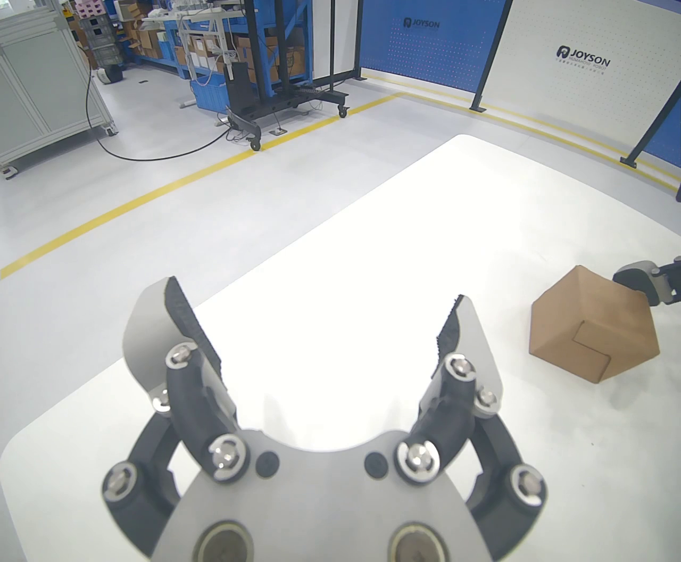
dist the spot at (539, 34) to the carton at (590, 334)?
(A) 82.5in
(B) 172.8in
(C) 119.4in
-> (C) 119.4in
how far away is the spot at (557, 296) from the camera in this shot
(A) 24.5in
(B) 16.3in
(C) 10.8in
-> (C) 10.8in
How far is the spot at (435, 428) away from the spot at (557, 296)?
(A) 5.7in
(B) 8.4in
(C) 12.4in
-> (C) 12.4in
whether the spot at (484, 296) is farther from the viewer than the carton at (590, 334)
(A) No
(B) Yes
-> (B) Yes
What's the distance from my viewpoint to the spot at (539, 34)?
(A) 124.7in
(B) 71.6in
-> (B) 71.6in
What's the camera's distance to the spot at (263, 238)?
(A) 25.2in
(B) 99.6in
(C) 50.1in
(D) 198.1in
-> (C) 50.1in
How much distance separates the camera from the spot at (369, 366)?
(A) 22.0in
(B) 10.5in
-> (B) 10.5in
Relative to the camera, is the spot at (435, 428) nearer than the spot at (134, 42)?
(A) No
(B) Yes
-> (B) Yes
